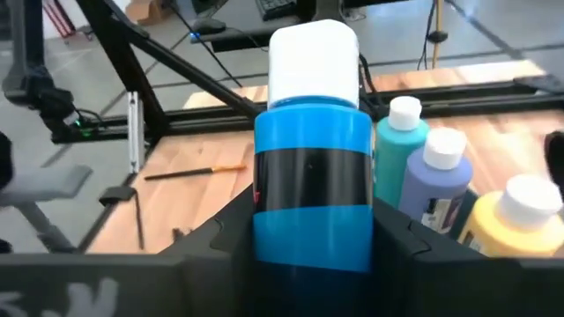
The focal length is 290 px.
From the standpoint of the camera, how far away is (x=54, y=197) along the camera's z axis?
634mm

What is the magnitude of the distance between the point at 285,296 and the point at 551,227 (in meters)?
0.201

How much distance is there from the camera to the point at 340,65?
81 mm

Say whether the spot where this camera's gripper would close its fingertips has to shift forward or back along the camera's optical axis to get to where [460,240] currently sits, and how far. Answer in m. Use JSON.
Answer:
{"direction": "forward", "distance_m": 0.114}

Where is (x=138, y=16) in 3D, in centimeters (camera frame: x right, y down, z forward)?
(-211.3, -217.3, 425.9)

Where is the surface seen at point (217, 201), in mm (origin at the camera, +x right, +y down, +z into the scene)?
(-95, 62, 437)

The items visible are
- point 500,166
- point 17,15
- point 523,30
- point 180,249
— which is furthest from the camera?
point 523,30

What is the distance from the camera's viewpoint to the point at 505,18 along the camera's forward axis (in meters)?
2.758

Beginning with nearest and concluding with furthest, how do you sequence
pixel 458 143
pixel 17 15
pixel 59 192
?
pixel 458 143, pixel 17 15, pixel 59 192

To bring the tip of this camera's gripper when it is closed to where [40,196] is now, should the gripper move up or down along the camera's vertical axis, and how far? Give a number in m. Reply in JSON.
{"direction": "down", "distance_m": 0.063}

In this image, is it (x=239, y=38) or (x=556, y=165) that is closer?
(x=556, y=165)

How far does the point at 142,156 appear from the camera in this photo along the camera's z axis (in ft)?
1.759

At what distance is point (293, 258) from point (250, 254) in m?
0.012

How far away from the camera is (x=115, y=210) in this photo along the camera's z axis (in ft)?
1.504

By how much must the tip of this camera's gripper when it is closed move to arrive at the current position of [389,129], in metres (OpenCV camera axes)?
(0.097, -0.049, 0.168)

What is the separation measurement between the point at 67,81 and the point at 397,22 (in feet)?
12.577

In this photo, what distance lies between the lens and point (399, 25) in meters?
3.070

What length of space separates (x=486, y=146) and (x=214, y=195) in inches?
16.59

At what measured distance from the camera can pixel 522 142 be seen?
42.0 centimetres

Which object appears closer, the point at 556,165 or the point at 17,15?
the point at 556,165

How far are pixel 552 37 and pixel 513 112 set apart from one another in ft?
9.230

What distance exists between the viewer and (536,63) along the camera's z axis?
2.106 metres

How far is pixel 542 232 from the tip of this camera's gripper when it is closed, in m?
0.170

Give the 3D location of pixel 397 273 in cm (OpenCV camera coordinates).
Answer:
(2.7, 2.5, 6.4)

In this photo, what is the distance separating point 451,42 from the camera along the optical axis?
260.0 centimetres

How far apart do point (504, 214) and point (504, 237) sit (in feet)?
0.047

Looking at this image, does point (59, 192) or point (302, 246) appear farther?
point (59, 192)
